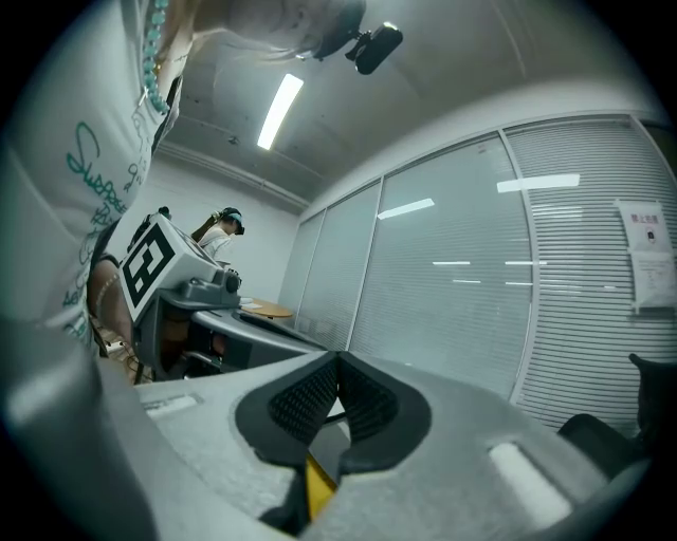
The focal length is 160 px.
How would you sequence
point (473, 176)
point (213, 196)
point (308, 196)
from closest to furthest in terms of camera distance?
point (473, 176) < point (213, 196) < point (308, 196)

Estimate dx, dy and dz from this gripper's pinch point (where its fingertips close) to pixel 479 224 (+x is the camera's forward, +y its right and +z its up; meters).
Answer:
(0.591, 0.782, 0.319)

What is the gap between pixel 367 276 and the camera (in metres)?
1.31

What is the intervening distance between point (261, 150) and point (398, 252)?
329.3cm

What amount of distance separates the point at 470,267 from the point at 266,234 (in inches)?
123.81

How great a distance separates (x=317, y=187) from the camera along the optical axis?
10.024 ft

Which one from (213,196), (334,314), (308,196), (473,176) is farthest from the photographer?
(308,196)

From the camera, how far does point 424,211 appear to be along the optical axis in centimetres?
101.6

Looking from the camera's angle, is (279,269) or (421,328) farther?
(279,269)

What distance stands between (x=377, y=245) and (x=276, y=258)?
2311 mm

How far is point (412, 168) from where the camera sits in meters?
1.20

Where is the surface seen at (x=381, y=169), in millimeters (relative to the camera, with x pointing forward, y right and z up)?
(1549, 460, 1132)

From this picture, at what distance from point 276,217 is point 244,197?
74.2 centimetres

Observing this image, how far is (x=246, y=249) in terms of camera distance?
272.0 centimetres

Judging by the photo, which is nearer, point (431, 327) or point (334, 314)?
point (431, 327)

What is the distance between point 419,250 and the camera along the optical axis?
98.5cm

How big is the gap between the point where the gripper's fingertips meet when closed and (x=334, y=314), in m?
1.45

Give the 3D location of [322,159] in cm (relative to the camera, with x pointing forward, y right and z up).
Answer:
(280.0, -34.5, 227.6)

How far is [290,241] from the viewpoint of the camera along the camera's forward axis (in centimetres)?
318.4

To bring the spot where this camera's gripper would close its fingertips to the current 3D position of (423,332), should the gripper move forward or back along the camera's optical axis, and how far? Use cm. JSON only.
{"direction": "forward", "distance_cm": 71.5}

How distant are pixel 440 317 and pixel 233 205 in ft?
11.31

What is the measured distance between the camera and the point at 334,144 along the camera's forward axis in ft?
7.90

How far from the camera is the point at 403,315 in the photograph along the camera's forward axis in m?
0.96

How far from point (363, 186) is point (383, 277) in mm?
1151

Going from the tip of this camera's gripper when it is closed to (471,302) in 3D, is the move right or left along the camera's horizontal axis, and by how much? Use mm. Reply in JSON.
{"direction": "right", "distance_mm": 667}

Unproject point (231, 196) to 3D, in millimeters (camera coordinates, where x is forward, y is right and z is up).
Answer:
(2516, -2044, 1448)
